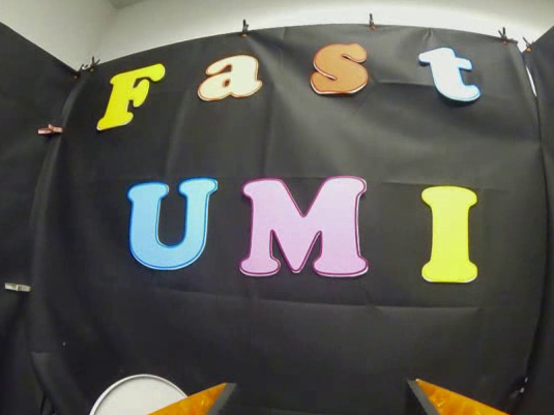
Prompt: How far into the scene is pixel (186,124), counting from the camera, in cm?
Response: Roughly 112.0 cm.

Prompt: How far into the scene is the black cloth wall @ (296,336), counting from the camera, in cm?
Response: Roughly 81.6 cm.

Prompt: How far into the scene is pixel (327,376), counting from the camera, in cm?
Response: Roughly 76.6 cm.

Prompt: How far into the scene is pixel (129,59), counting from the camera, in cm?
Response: Roughly 134.4 cm.

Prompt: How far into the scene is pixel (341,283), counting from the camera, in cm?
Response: Roughly 83.9 cm.

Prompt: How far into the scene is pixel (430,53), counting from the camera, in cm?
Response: Roughly 103.9 cm.

